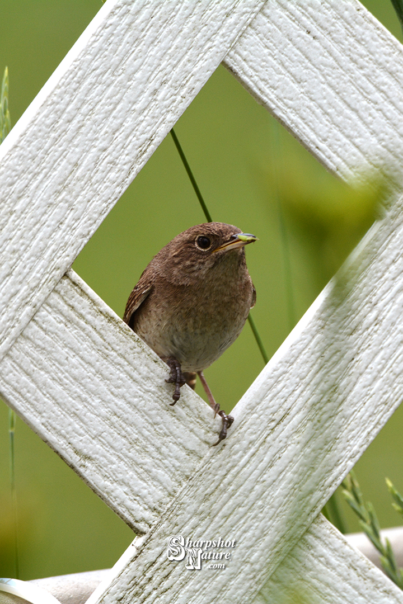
Question: Determine the physical width of the brown bird @ (194, 302). Measure in centimetres. A rough figure will do. Say it as you would aloud.
Answer: five centimetres

Question: Which one is closer to the lens, the green plant stem @ (211, 220) or the brown bird @ (194, 302), in this image?
Answer: the green plant stem

